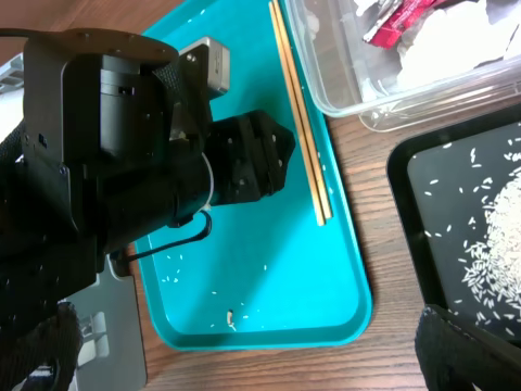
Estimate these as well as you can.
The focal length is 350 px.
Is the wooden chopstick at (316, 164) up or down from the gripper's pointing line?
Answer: To aim directly at the wooden chopstick at (316, 164), the end effector must shift, in its own frame, down.
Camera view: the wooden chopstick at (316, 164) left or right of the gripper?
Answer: Measured against the claw, the wooden chopstick at (316, 164) lies right.
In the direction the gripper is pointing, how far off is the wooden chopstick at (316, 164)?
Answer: The forward offset of the wooden chopstick at (316, 164) from the gripper's fingertips along the tool axis is 10.3 inches.
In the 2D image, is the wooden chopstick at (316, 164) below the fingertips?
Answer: No.
